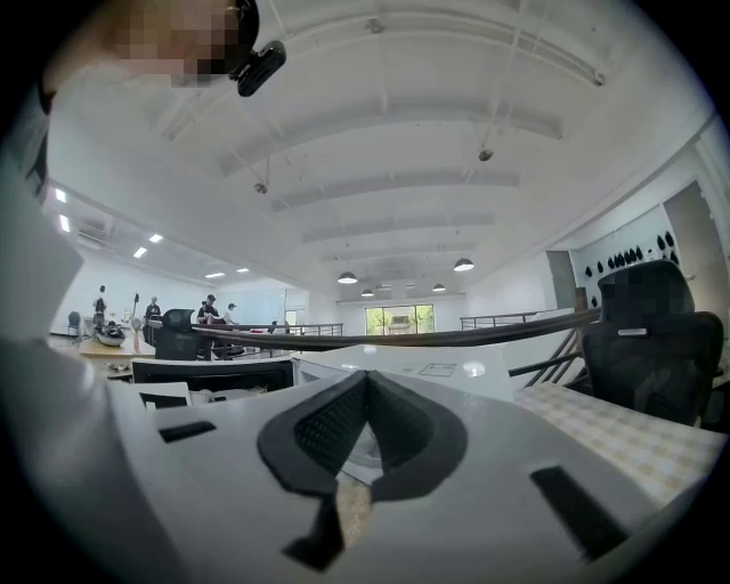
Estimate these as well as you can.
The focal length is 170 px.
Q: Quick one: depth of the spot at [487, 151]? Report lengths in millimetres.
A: 1495 mm
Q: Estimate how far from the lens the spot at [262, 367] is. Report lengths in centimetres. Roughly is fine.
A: 33 cm
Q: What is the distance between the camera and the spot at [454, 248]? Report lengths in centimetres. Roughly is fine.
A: 520 cm
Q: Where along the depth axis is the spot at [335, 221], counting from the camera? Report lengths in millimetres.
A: 4444 mm
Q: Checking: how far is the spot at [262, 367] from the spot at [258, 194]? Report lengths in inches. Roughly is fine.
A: 158 in
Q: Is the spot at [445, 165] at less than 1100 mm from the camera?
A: no
